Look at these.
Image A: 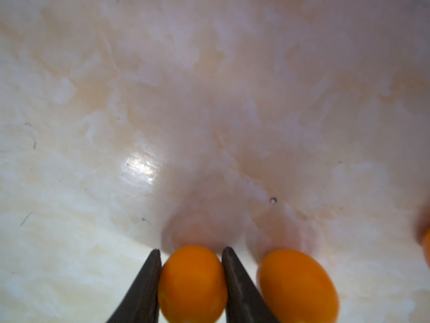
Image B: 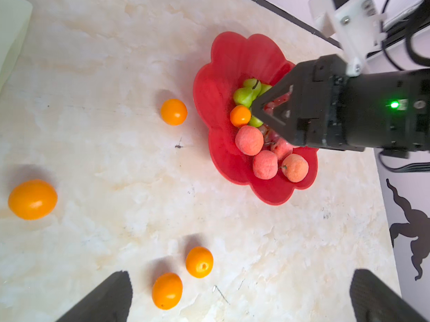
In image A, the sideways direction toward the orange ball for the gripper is right.
